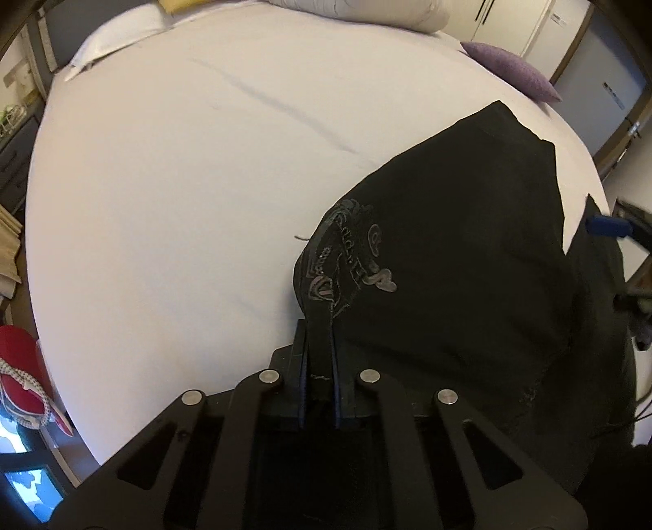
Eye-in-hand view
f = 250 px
Input: Determine the distance from the spot at pixel (x=263, y=205) to the spot at pixel (x=439, y=215). [cm]
Output: 13.8 cm.
Input: Distance of the spot at pixel (x=186, y=175) from the lens in cm?
Output: 18.7 cm.
Input: What is the direct line distance between the spot at pixel (x=425, y=223) and the spot at pixel (x=186, y=175) in cm?
Output: 20.2 cm.
Input: Is the spot at pixel (x=263, y=205) more distant from the camera than 30 cm? Yes or no?
Output: No.
Input: Looking at this photo, is the spot at pixel (x=400, y=147) or the spot at pixel (x=425, y=223) farther from where the picture was taken?
Output: The spot at pixel (x=400, y=147).
Input: Relative to the camera, is the spot at pixel (x=467, y=171) nearer than the spot at pixel (x=439, y=215)? Yes or no?
Output: No.
